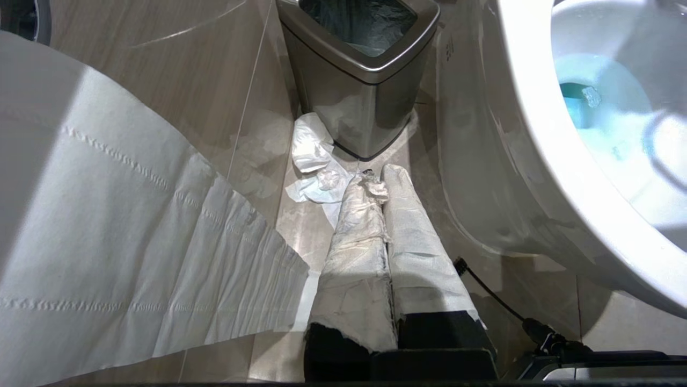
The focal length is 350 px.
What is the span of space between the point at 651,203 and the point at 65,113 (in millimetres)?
585

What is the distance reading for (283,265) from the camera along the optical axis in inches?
17.36

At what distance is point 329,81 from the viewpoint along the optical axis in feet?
1.970

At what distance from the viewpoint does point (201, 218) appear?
7.94 inches

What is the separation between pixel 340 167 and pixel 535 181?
475mm

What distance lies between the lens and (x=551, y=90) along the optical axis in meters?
0.347

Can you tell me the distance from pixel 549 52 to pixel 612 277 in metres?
0.228

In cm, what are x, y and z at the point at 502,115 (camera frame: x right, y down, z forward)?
(16.9, -8.7, 38.5)

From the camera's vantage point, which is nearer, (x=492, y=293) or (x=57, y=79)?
(x=57, y=79)

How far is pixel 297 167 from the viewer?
0.764m

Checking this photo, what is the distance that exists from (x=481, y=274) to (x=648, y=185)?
1.151 ft

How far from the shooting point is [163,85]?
1.066 feet

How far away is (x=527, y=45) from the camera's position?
0.366 metres

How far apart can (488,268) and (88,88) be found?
0.765 m

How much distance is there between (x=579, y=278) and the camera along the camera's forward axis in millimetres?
746

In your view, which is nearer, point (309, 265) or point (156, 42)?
point (156, 42)

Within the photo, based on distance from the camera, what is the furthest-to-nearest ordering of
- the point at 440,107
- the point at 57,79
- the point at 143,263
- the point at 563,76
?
the point at 440,107, the point at 563,76, the point at 143,263, the point at 57,79

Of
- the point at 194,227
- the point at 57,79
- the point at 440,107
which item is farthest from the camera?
the point at 440,107

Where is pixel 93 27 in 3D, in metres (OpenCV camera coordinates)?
(-0.175, -0.116, 0.243)

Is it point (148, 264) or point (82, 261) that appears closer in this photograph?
point (82, 261)

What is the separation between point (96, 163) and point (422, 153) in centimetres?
76.6

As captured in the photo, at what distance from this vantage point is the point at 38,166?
11.1 cm

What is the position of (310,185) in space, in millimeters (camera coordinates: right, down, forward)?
(-78, -24, 774)
